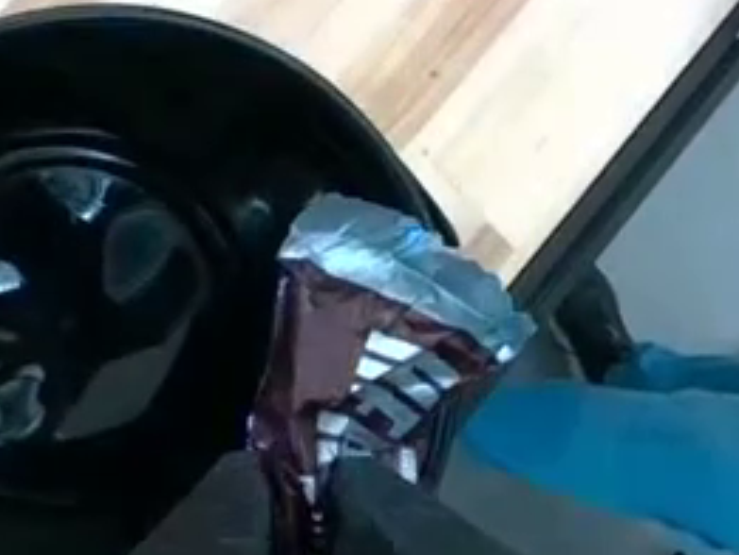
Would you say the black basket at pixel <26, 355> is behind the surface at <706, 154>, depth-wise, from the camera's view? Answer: No
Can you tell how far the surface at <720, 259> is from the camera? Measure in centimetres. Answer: About 144.9 centimetres
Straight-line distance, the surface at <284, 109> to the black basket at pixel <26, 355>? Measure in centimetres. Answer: About 10.8 centimetres
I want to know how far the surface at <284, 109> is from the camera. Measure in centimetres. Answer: About 19.8 centimetres
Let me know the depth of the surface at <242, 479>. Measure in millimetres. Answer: About 95 millimetres
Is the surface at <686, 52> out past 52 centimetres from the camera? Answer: No
